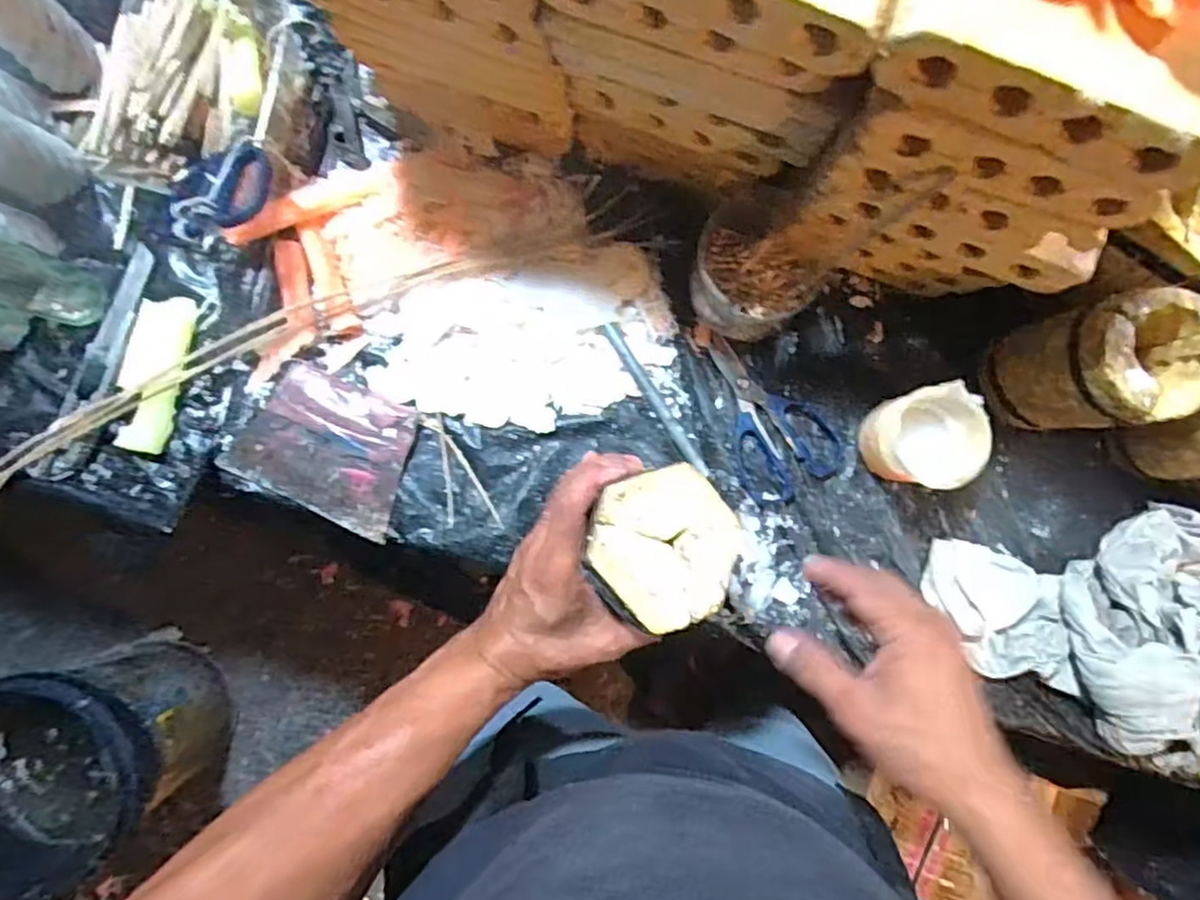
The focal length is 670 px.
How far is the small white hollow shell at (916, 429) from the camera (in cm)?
54.4
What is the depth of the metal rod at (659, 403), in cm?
56.9
